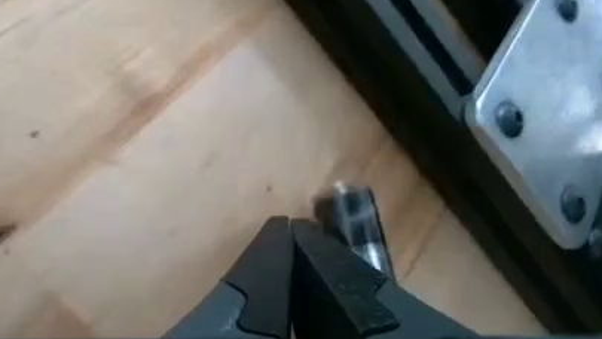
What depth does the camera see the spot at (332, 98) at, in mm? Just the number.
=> 128
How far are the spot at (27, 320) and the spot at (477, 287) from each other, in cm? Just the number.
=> 11.8
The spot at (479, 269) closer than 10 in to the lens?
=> Yes.
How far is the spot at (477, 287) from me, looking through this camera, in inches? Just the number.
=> 5.7
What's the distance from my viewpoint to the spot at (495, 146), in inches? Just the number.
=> 5.1
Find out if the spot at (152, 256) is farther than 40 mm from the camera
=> Yes.
